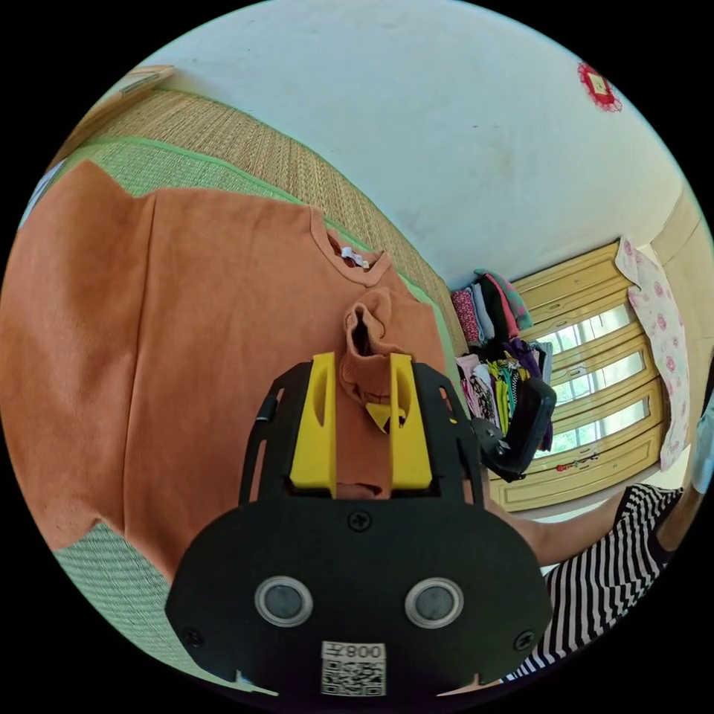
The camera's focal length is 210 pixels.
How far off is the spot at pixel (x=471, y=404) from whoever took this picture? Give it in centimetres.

About 85.4 centimetres

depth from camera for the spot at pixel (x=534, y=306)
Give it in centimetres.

About 140.9 centimetres

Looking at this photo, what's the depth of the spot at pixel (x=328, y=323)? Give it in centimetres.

About 27.5 centimetres

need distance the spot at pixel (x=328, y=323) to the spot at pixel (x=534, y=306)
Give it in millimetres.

About 1997 millimetres

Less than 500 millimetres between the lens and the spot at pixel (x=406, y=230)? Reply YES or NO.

NO

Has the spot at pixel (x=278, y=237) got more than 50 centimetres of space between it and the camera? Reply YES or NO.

NO

